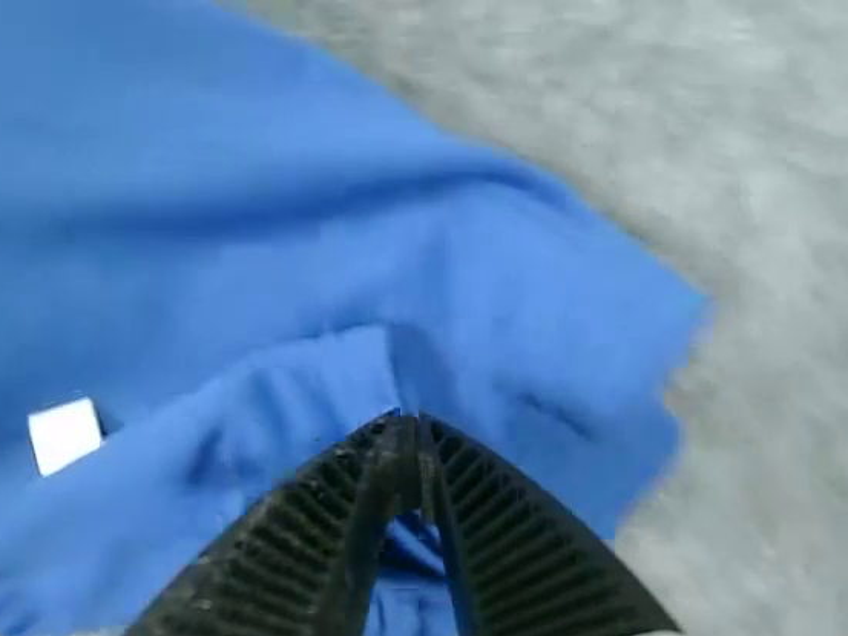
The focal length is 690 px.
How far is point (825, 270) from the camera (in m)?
0.17
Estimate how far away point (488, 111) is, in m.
0.16
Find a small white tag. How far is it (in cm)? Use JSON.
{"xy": [65, 434], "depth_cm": 15.9}
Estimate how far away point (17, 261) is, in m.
0.15
